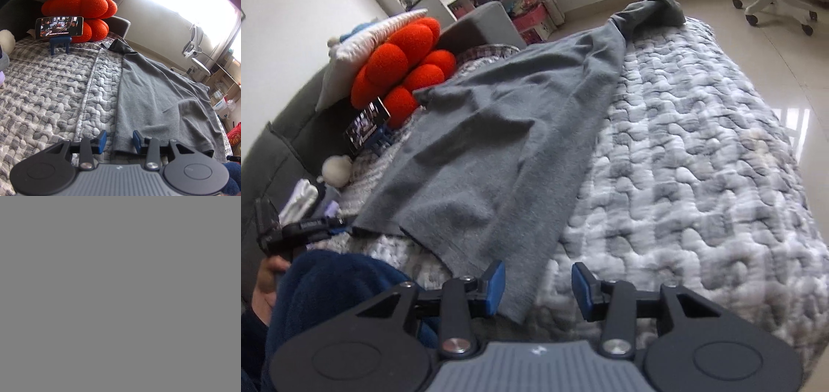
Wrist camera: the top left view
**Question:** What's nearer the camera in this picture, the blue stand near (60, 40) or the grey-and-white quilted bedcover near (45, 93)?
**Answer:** Going with the grey-and-white quilted bedcover.

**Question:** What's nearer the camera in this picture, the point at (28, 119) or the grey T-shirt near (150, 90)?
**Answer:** Going with the point at (28, 119).

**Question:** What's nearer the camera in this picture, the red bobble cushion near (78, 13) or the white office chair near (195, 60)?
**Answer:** Going with the red bobble cushion.

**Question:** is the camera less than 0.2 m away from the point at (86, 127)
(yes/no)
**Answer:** Yes

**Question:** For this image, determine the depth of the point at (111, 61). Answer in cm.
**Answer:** The camera is 33.2 cm from the point at (111, 61).

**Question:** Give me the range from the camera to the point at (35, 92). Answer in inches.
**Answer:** Depth: 7.5 in.

